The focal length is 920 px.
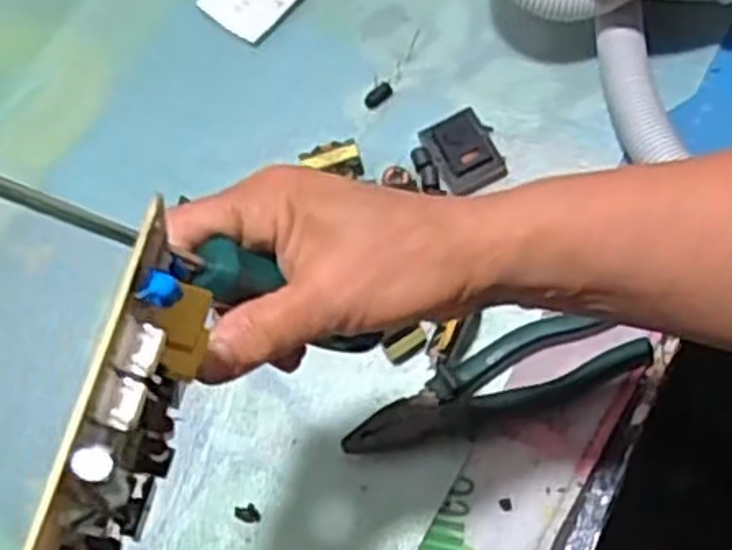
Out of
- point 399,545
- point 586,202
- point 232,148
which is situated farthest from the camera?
point 232,148

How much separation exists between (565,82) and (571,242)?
338 mm

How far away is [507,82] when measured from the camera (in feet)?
2.177

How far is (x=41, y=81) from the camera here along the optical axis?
720 millimetres

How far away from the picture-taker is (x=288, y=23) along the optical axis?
0.715m

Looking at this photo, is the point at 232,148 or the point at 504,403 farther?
the point at 232,148

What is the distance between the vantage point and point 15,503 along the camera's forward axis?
1.987 ft

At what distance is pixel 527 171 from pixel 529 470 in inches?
8.09

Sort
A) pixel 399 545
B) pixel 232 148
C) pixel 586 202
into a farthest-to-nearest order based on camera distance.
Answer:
pixel 232 148 > pixel 399 545 > pixel 586 202

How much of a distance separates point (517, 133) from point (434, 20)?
0.112m

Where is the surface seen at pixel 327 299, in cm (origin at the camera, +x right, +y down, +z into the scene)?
(-1.3, 0.9, 33.4)

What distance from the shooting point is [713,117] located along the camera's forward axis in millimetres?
626

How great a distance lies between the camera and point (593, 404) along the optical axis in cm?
56.2

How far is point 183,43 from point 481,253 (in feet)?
1.453

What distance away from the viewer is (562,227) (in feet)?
1.134

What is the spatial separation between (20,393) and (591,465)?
36.9 centimetres

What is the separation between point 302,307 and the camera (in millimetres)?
335

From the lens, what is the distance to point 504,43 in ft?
2.202

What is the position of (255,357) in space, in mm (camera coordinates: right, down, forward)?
(-39, 30, 342)

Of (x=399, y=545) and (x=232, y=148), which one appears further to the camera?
(x=232, y=148)

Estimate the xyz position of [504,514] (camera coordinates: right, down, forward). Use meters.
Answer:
(0.085, 0.146, 0.546)

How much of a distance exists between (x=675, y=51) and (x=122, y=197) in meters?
0.396
